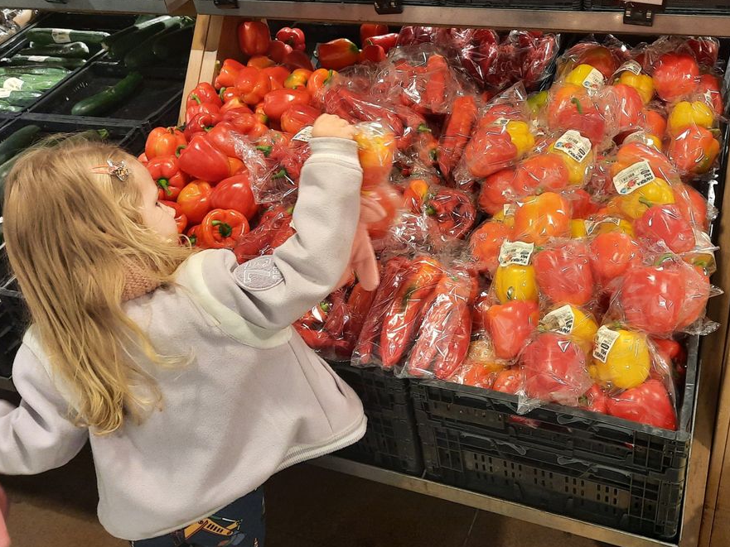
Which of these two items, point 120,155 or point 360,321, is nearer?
point 120,155

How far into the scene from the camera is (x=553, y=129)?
2016mm

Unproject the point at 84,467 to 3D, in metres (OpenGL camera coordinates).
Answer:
(-1.11, -0.77, -3.05)

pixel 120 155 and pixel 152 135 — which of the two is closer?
pixel 120 155

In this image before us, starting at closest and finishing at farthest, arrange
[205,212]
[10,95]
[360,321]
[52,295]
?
[52,295] < [360,321] < [205,212] < [10,95]

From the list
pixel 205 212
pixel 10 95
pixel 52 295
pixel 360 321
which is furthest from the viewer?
pixel 10 95

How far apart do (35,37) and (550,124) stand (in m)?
2.70

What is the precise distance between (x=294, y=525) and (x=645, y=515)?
1.40 meters

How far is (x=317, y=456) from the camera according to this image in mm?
1805

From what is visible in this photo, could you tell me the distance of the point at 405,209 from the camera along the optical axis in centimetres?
194

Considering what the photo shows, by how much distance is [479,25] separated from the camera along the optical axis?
191cm

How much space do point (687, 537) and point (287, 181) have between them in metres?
1.40

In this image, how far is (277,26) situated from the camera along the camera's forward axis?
315cm

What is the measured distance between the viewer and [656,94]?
6.87 feet

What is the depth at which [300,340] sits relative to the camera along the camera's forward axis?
1.64m

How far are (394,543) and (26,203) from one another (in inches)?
67.6

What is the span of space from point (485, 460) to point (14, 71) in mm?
2863

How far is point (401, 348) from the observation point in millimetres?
1698

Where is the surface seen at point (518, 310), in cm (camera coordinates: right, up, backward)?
(35, -8, -166)

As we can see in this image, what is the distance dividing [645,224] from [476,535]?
134 centimetres

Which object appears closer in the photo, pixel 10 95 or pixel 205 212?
pixel 205 212

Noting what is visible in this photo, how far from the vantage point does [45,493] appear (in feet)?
9.71

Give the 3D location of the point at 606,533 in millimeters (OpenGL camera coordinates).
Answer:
(556, -600, -1674)
